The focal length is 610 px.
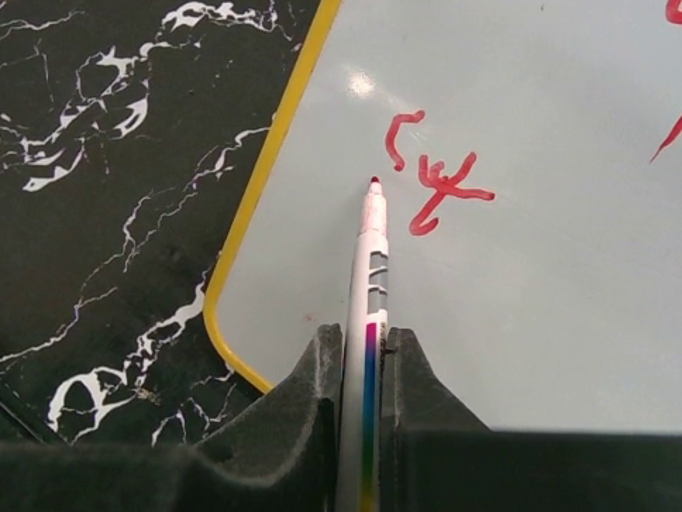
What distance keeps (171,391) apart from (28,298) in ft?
0.27

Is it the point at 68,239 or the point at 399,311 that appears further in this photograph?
the point at 68,239

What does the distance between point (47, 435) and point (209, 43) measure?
0.23m

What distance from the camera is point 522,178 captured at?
18.2 cm

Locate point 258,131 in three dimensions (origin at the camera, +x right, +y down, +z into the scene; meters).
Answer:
(-0.044, -0.068, 0.345)

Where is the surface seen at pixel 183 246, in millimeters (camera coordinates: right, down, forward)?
(-78, -5, 318)

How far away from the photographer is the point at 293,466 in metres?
0.07

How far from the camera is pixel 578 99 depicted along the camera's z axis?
16.7 cm

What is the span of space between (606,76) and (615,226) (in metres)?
0.04

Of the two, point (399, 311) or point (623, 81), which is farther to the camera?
point (399, 311)

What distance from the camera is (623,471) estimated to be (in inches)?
1.22

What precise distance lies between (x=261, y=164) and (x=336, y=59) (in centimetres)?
4.9

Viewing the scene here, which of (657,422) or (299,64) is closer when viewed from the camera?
(657,422)

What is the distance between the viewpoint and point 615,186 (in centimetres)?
16.9

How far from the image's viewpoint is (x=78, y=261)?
0.31 metres

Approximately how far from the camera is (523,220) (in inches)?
7.32

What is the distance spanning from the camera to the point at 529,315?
0.639 feet

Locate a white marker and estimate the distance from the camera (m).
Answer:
(371,257), 0.164 m
